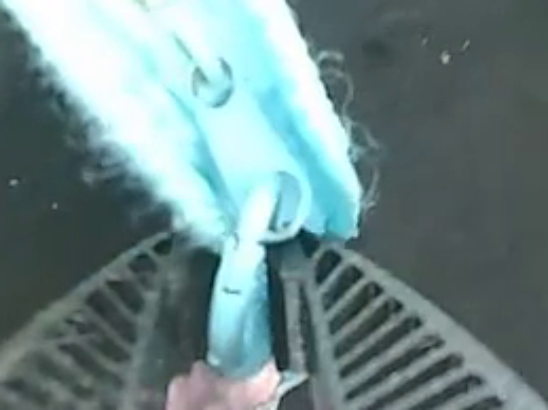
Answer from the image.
camera to the surface at 523,309 distance pls That's 0.321 meters.
From this vantage point, how far off is the surface at 510,146? It's roughly 0.338 meters from the lens.
So is the surface at 466,81 further from the camera than 0.2 meters, would you say? Return a boolean. True
So how far away from us is the surface at 390,108 in this picture? Somewhere near 0.327 meters.
From where this photo was taken, how far away is the surface at 396,3? Close to 0.341 meters.
Where along the depth axis is the surface at 506,315, counting from the camera? The surface at 506,315 sits about 0.319 meters away.
